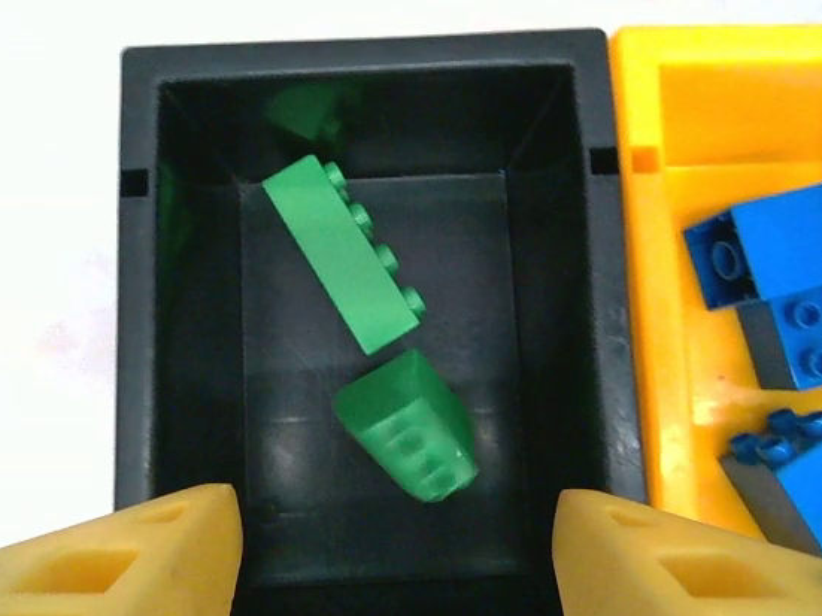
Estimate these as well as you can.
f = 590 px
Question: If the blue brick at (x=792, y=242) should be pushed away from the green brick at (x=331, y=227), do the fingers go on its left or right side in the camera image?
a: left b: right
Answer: a

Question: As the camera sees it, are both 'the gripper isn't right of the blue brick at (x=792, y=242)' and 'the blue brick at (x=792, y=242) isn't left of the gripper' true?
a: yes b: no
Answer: a

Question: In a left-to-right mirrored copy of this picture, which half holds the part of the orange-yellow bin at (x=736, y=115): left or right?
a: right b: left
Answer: b

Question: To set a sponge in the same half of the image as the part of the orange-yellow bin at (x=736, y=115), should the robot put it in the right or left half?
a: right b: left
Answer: a

